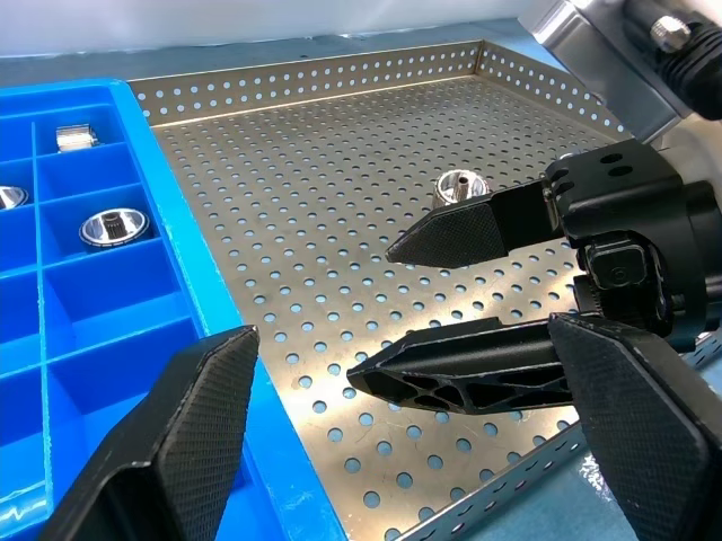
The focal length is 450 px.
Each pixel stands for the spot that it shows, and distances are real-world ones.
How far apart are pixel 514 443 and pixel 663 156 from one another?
12.9cm

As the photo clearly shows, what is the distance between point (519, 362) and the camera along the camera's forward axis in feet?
0.375

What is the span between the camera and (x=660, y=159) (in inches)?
4.69

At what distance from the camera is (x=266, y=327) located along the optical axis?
22.8 centimetres

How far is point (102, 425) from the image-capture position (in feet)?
0.556

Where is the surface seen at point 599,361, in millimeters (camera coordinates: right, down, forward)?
(45, 17, 84)

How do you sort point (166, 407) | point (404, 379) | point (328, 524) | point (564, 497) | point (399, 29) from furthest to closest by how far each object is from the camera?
point (399, 29) > point (564, 497) > point (404, 379) > point (328, 524) > point (166, 407)

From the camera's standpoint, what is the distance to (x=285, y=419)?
118 millimetres

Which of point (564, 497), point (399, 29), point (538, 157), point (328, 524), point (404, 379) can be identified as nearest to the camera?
point (328, 524)

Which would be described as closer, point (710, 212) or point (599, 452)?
point (599, 452)

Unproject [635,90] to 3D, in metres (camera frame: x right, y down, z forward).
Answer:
(0.061, -0.041, 0.098)

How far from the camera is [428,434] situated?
0.192 meters

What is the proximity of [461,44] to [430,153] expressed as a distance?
8.70 inches

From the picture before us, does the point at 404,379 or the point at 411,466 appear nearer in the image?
the point at 404,379

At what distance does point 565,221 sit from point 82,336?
0.675ft

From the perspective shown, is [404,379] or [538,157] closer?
[404,379]

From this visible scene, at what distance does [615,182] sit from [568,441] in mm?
108

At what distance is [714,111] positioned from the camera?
8.3 cm

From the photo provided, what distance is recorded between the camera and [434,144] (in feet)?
1.283

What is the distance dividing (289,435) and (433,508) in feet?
0.284

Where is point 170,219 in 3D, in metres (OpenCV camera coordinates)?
(-0.078, -0.022, 0.180)

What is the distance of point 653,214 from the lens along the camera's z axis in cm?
11.0

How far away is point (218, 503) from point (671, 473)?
0.237 ft
